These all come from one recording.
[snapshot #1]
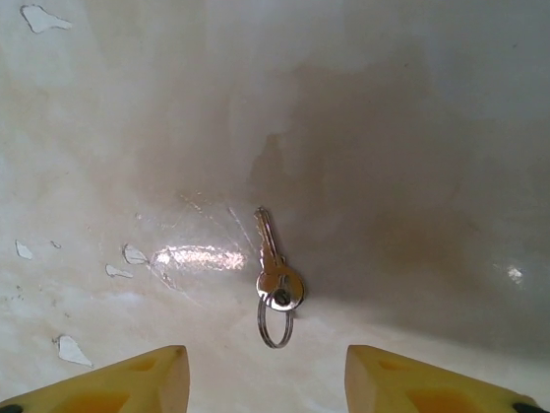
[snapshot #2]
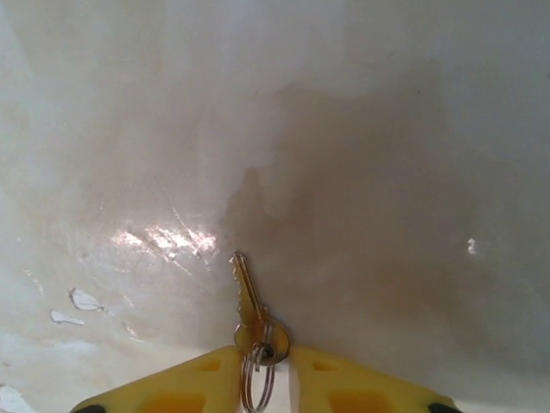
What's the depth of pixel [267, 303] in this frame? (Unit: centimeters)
Roughly 9.0 cm.
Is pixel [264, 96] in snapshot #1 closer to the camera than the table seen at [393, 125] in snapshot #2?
No.
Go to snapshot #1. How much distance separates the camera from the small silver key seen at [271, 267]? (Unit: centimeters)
Roughly 10.8 cm.
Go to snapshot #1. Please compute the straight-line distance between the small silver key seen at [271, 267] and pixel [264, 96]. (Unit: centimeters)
Roughly 4.6 cm.
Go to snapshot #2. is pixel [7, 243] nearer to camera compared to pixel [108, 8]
No.
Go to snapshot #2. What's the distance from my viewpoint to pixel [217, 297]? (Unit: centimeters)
Roughly 9.2 cm.
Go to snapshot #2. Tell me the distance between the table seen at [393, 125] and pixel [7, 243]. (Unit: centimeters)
Roughly 9.8 cm.
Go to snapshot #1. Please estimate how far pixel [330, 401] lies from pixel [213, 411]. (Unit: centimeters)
Roughly 4.3 cm.
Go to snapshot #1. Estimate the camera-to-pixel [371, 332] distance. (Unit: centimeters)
Roughly 10.6 cm.
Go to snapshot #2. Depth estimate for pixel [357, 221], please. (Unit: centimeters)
Roughly 7.9 cm.
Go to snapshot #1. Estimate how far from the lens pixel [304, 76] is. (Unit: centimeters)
Roughly 9.2 cm.
